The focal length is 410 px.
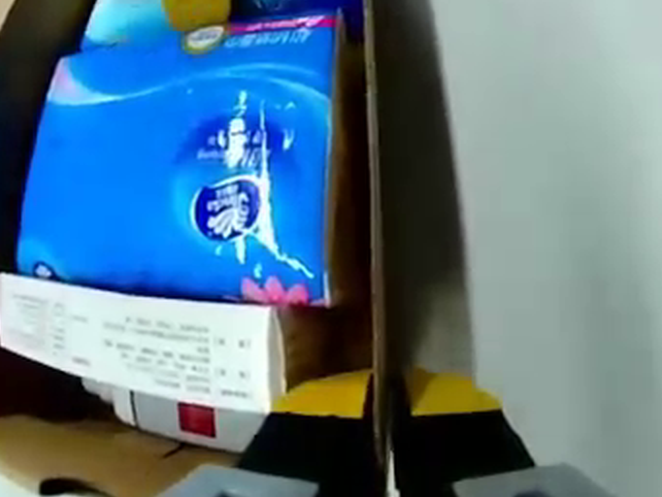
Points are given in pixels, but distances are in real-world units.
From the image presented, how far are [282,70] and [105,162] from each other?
6.9 cm

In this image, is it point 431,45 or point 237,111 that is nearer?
point 237,111

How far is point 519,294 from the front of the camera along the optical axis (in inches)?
5.92

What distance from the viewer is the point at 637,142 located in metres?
0.15

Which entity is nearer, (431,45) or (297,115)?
(297,115)

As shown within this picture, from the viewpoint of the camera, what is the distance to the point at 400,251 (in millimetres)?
161

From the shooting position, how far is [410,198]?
164mm

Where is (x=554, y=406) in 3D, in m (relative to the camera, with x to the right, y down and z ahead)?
(0.088, 0.068, 0.140)

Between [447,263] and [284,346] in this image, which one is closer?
[284,346]

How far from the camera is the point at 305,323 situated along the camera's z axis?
124mm

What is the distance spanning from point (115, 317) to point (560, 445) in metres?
0.17

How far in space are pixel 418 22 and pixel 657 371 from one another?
20.3 cm

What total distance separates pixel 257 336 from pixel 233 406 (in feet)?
0.07

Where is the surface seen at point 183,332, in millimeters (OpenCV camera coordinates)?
(-38, 23, 100)

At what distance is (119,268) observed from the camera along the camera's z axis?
11.8cm

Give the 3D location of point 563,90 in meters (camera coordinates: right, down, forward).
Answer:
(0.109, -0.072, 0.159)

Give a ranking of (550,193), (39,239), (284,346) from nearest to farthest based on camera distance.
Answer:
(284,346) → (39,239) → (550,193)

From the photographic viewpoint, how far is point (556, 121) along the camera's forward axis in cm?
15.7

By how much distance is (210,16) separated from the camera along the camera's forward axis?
128 millimetres

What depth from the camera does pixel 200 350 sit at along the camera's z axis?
0.10 m

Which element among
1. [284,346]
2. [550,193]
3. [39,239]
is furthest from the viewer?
[550,193]

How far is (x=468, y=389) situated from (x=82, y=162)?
14.3cm

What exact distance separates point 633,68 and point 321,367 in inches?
8.13
